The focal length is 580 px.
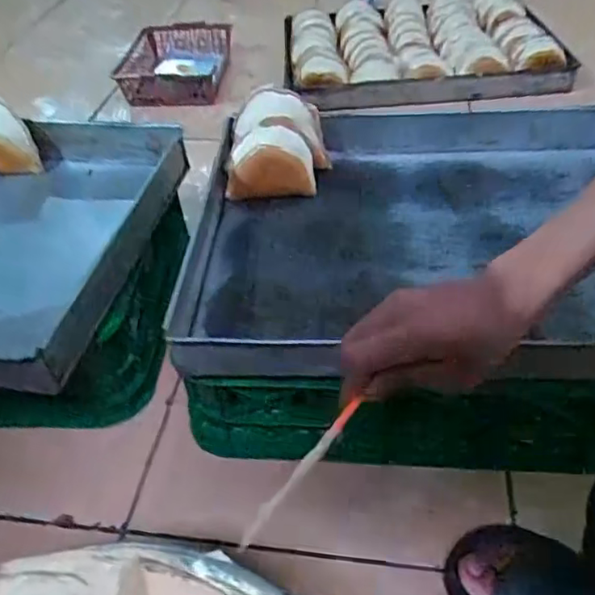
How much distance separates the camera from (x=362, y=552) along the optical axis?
586 millimetres

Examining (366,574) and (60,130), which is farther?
(60,130)

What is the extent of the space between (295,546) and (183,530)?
122 mm

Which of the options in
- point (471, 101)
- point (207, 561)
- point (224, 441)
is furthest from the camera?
point (471, 101)

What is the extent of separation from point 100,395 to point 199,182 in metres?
0.54

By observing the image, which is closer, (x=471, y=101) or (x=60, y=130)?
(x=60, y=130)

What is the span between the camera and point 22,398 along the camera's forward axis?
2.228 ft

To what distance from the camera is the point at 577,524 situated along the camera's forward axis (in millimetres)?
596

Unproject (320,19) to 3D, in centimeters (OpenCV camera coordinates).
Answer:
(5.5, -67.2, 141.5)

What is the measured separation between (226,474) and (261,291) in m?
0.21

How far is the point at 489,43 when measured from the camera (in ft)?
4.20

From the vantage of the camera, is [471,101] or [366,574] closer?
[366,574]

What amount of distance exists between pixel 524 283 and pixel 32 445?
0.58 m

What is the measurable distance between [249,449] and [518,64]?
40.70 inches

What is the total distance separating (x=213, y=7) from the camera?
2.17 m

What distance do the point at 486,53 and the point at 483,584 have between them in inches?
43.41

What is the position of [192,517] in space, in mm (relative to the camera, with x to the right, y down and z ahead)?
(-114, 239, 626)

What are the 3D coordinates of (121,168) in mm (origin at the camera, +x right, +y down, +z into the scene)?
(-255, -187, 846)

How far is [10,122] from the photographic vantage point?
824 mm

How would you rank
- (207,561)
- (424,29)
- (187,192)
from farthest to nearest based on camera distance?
1. (424,29)
2. (187,192)
3. (207,561)

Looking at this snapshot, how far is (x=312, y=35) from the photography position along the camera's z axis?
4.352 ft

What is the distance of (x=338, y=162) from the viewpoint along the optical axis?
2.721 feet

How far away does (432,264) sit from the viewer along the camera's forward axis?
66.3 centimetres
